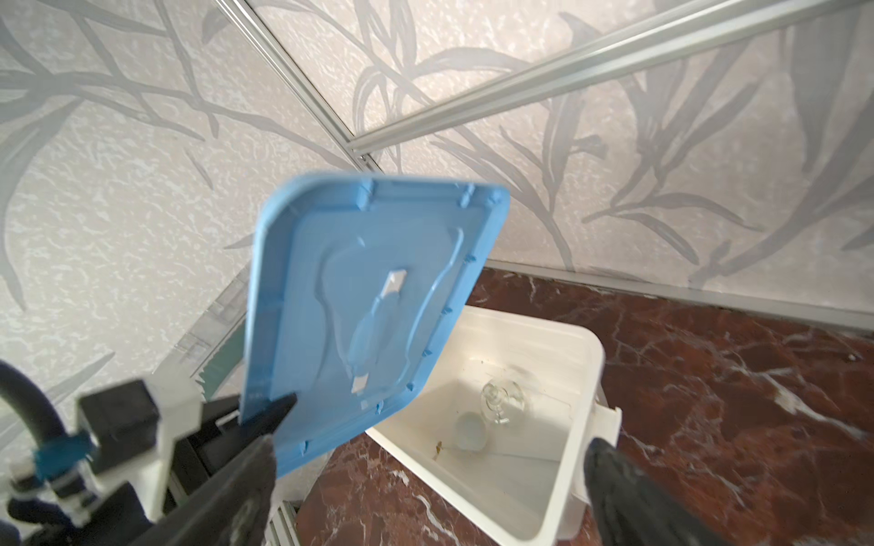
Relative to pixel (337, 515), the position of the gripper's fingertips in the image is higher.
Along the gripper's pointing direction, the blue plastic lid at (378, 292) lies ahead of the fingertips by 7.1 in.
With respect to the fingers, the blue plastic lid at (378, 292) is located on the left.
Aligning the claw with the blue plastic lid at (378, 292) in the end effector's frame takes 1.5 in left and 2.0 in down.
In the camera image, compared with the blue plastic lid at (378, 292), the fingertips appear lower.
